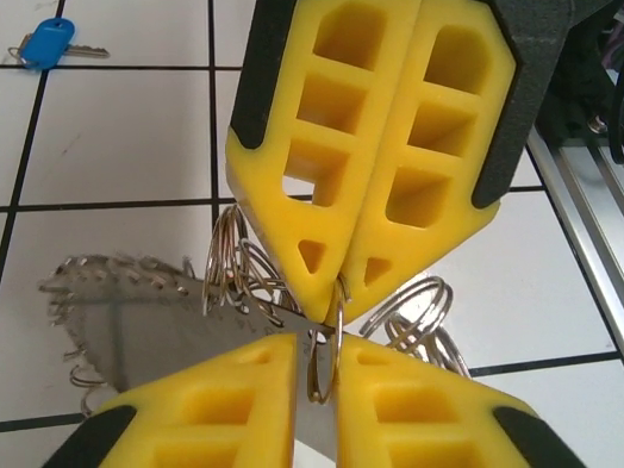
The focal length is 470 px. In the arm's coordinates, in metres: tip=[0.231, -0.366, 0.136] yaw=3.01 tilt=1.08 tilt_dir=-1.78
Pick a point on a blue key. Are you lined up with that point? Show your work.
Blue key: at (48, 42)
Where the gripper would land, going straight down: (274, 437)
Offset right in the picture ≈ -0.151 m
Offset up in the picture ≈ 0.214 m
Picture right, in the arm's axes = (cos(yaw), sin(yaw)) = (cos(3.01), sin(3.01)) = (-0.991, 0.131)
Picture up, in the arm's axes = (-sin(yaw), cos(yaw)) = (-0.131, -0.991)
Move = offset right × picture right + offset up × picture up = -0.151 × (-0.991, 0.131) + 0.214 × (-0.131, -0.991) = (0.122, -0.232) m
Target = tip + move = (0.231, -0.366) + (0.122, -0.232) = (0.353, -0.598) m
Length of the move = √(0.122² + (-0.232)²) = 0.262 m
Lined up (within 0.02 m)? 0.262 ≥ 0.02, so no
